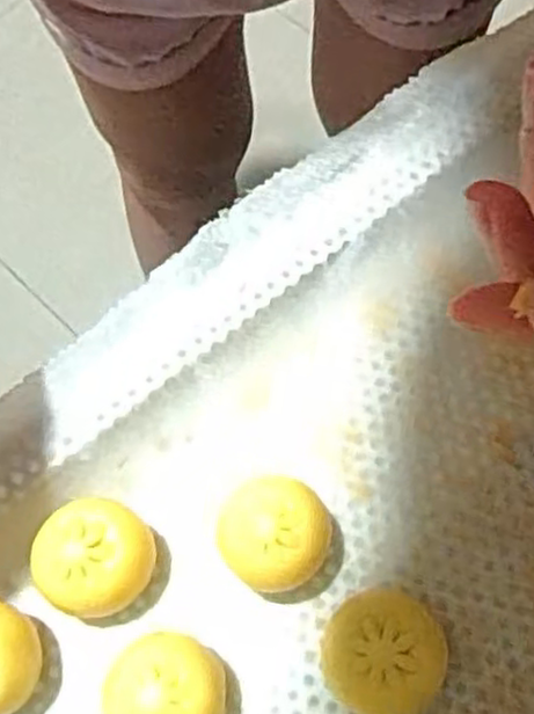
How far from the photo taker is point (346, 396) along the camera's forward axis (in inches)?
8.90

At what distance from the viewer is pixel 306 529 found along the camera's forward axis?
19.3 centimetres

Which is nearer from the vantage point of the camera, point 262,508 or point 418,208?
point 262,508

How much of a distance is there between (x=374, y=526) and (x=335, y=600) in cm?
2.2

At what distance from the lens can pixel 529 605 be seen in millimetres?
199

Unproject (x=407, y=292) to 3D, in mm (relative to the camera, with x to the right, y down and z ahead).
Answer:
(41, -19, 236)

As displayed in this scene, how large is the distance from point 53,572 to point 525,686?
0.384ft

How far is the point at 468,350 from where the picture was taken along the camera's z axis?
0.228 m

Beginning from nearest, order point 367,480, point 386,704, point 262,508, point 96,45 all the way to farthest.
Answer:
point 386,704, point 262,508, point 367,480, point 96,45

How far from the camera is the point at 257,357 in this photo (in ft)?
0.746

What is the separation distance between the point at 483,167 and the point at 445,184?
0.012 metres

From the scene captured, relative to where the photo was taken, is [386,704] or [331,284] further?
[331,284]

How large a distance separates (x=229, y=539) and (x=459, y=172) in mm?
127

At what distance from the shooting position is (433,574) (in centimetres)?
20.5

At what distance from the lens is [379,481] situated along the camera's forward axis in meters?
0.216

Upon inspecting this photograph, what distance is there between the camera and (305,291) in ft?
0.758

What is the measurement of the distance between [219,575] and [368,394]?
6.4cm

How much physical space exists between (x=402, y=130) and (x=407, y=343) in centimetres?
6.4

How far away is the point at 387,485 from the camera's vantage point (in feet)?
0.706

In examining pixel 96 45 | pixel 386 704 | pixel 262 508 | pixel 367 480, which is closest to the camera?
pixel 386 704

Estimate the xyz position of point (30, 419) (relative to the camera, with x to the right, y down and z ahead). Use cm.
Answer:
(-6.2, 1.6, 21.7)

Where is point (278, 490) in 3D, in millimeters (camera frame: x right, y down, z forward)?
(3, 33, 197)

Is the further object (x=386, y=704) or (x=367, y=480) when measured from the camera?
(x=367, y=480)
